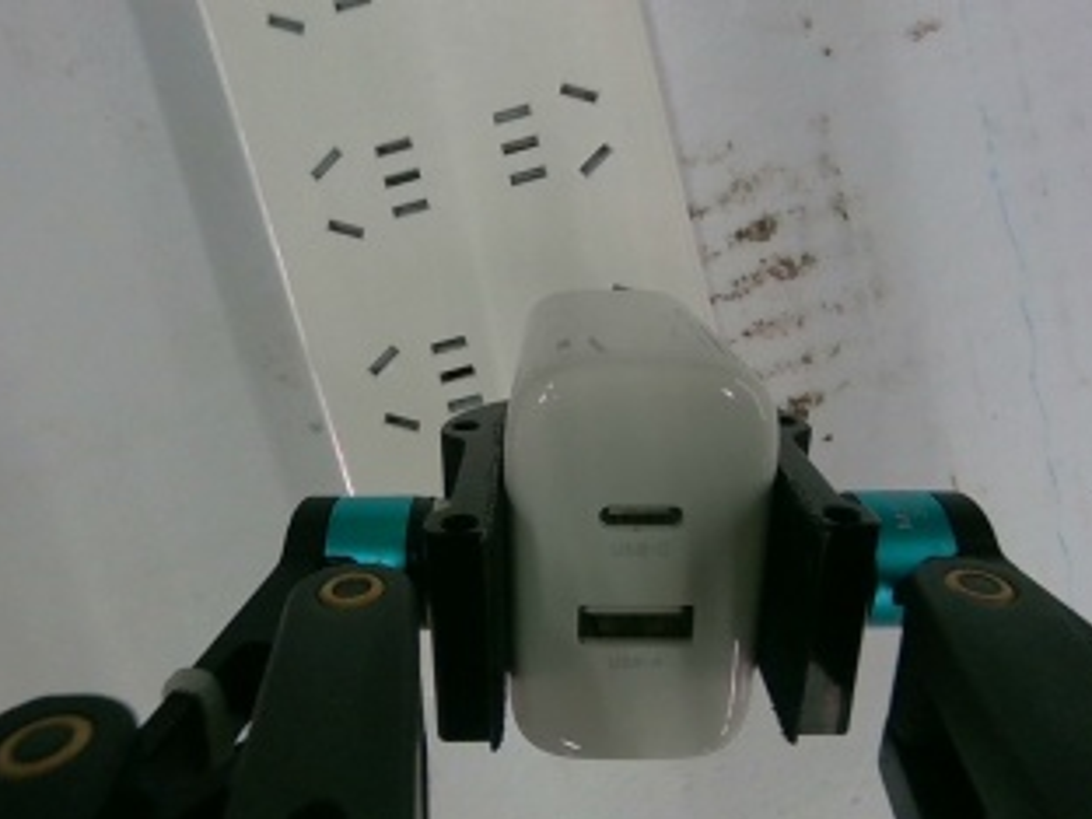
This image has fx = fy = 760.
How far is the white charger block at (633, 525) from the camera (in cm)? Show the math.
Actual size ≈ 2.9 cm
Edges: (512, 525), (768, 525)
Size in pixels = 768 - 512 = 256 px
Depth = focal length * actual size / size in pixels = 760 * 2.9 / 256 = 8.6 cm
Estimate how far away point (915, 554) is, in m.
0.082
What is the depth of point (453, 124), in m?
0.155
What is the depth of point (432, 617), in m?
0.079
